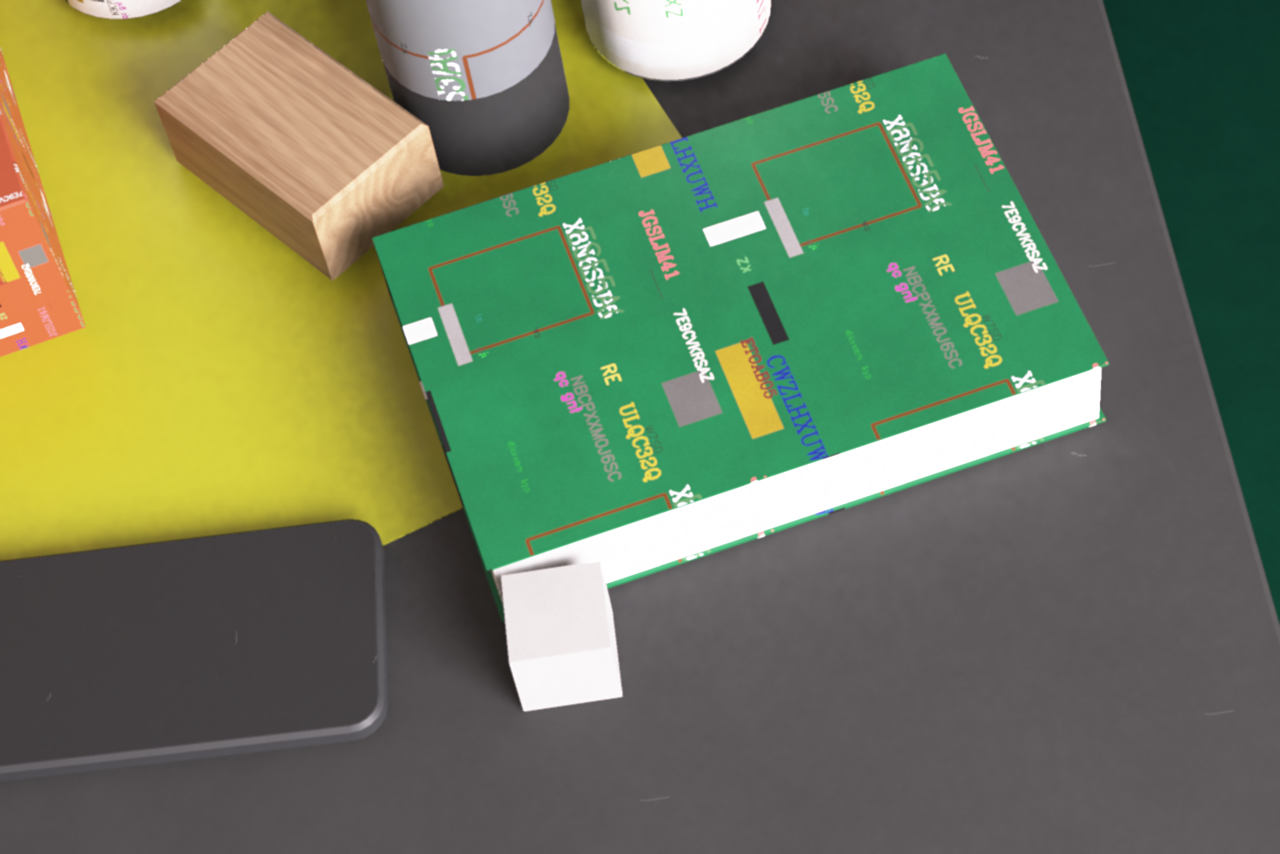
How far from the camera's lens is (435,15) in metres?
0.898

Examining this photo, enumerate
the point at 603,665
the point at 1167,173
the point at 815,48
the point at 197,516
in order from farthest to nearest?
the point at 1167,173 → the point at 815,48 → the point at 197,516 → the point at 603,665

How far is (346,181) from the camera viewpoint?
0.925 m

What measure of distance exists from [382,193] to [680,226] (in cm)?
10.6

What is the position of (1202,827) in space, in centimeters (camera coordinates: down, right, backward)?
(11.5, 16.1, -80.2)

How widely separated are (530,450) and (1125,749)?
20.1 centimetres

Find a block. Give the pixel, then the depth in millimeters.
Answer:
[300, 144], 936 millimeters

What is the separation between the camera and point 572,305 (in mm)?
890

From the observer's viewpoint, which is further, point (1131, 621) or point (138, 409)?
point (138, 409)

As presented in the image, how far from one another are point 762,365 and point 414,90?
0.162 metres

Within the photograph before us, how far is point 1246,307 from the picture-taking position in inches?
70.13

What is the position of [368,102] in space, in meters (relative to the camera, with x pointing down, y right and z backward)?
(-0.109, -0.091, -0.943)

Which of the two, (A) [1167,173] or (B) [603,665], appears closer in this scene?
(B) [603,665]

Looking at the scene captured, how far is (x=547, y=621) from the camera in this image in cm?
82.8

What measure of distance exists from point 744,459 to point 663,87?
0.604ft

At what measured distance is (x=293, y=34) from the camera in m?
0.964

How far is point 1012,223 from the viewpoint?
0.889 metres

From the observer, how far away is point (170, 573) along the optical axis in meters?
0.878
